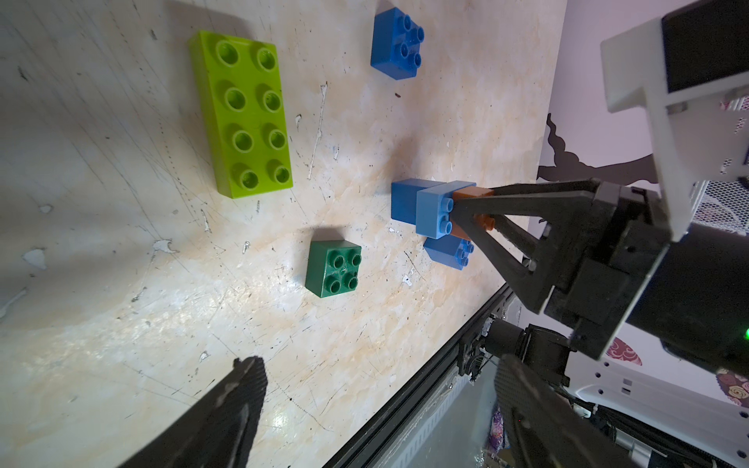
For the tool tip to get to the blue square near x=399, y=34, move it 1.5 centimeters to the right, 11.6 centimeters up and 15.2 centimeters forward.
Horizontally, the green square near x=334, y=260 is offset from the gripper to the left.
